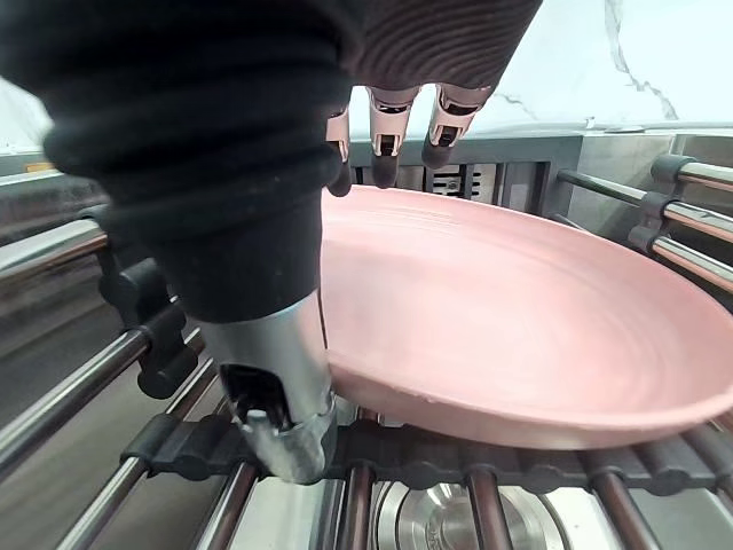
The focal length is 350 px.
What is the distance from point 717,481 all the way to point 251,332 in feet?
0.321

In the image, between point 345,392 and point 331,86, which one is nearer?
point 331,86

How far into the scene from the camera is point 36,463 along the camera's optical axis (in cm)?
11.4

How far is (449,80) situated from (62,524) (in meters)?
0.172

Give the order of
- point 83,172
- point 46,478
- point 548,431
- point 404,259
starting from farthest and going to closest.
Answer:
1. point 404,259
2. point 46,478
3. point 548,431
4. point 83,172

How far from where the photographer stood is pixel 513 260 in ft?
0.661

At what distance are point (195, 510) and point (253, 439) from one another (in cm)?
7.6

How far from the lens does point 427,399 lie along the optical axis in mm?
67

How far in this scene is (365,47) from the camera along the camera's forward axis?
6.5 cm

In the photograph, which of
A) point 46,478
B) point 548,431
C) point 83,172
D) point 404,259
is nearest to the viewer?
point 83,172

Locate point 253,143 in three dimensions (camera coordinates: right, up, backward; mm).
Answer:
(-14, 19, -45)

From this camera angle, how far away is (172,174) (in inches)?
1.77

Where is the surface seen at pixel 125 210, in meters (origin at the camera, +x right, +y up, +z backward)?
(-0.032, 0.011, -0.047)

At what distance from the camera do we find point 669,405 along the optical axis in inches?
3.77

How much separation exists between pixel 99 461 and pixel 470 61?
0.167 meters

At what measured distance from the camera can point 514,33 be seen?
0.210 feet

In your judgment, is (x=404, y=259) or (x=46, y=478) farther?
(x=404, y=259)

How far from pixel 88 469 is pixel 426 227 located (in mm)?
209

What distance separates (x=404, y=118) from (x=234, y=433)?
0.453 ft

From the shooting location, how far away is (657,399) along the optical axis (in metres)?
0.102

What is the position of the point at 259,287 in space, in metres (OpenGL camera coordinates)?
(-0.015, 0.000, -0.054)

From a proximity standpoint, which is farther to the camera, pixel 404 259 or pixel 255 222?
pixel 404 259

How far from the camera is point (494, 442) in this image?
0.236 feet
